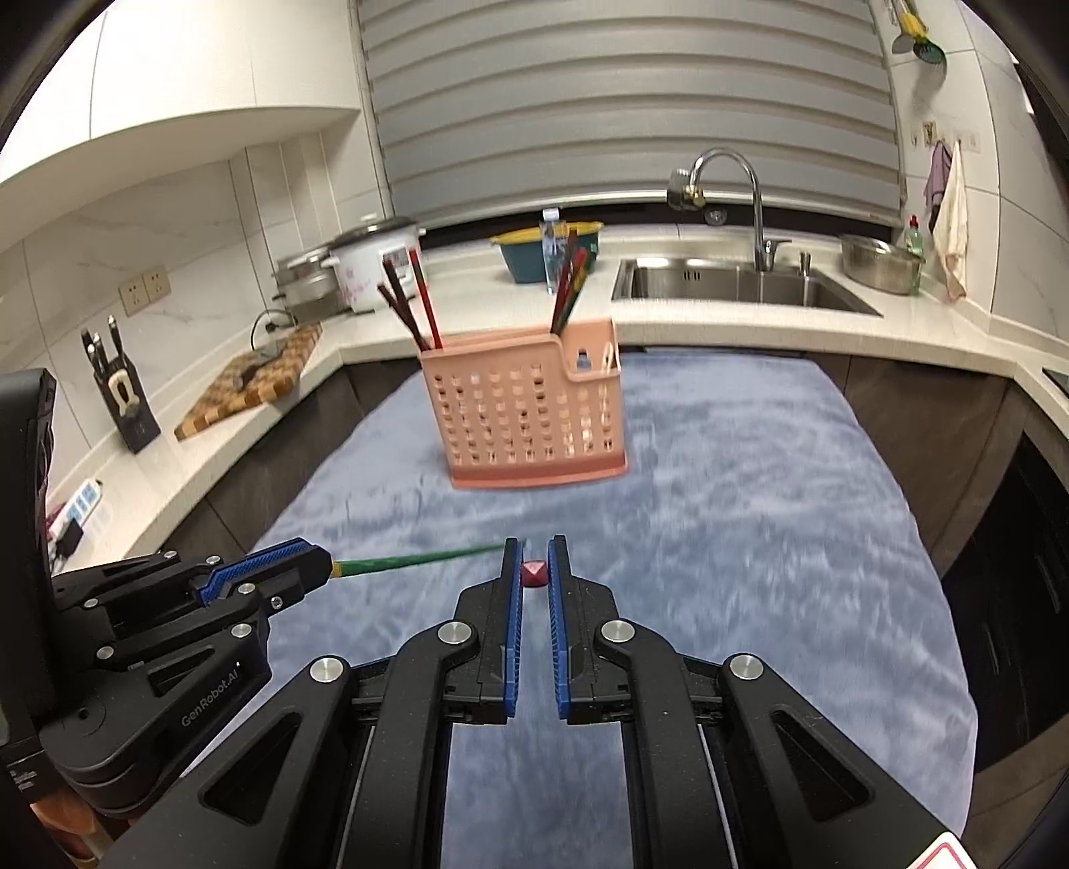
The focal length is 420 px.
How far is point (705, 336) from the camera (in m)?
0.620
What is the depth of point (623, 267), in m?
0.985
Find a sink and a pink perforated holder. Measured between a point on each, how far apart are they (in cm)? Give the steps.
Sink: pixel (739, 285), depth: about 97.5 cm
Pink perforated holder: pixel (532, 408), depth: about 37.9 cm
Difference across the image: about 69.5 cm
Depth difference = 97.5 - 37.9 = 59.6 cm
Straight-line distance = sqrt(difference across the image^2 + depth difference^2) = sqrt(69.5^2 + 59.6^2) = 91.6 cm
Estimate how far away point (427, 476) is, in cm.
46.2
